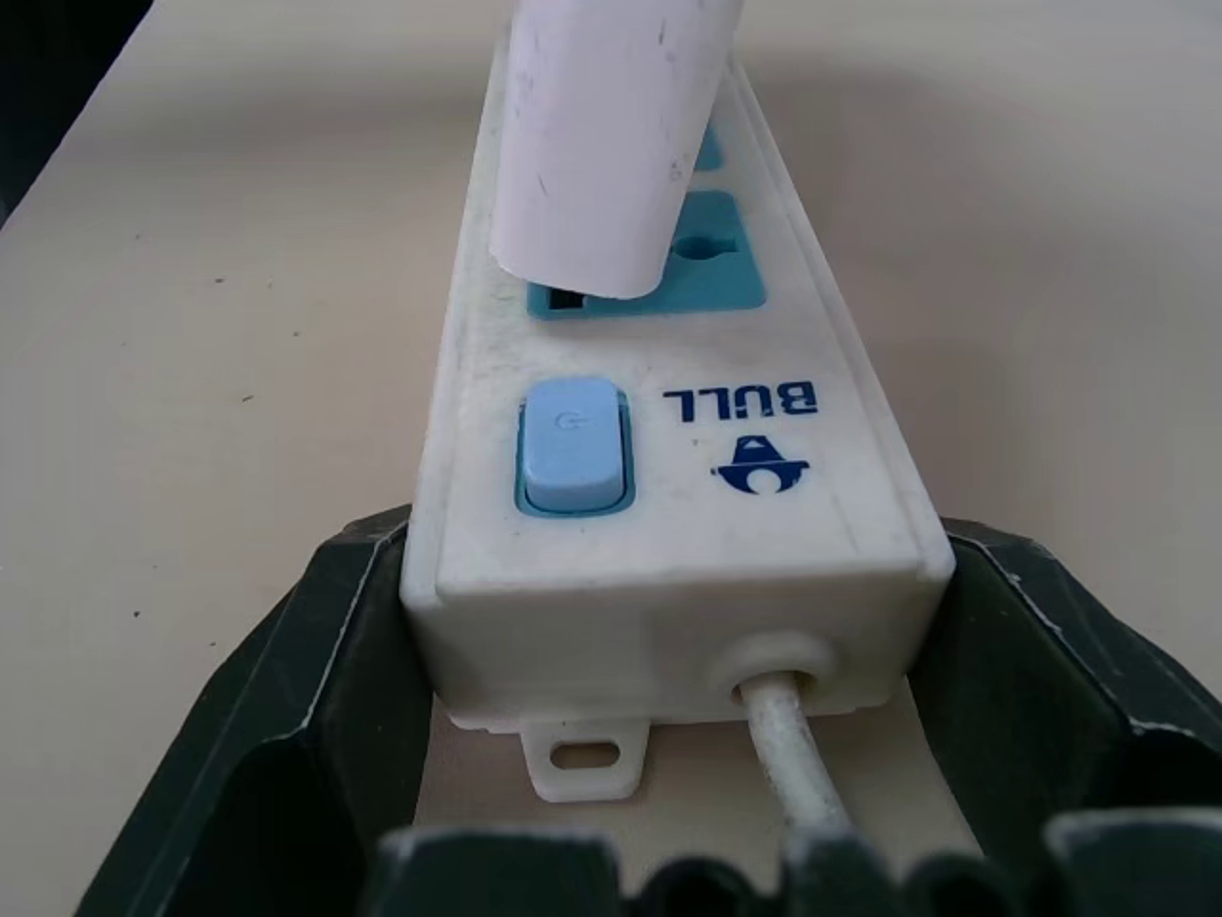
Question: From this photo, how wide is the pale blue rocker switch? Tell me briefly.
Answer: roughly 1.0 centimeters

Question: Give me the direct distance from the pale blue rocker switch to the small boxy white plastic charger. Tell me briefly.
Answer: roughly 3.4 centimeters

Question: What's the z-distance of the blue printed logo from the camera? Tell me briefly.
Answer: Maybe 8.1 centimeters.

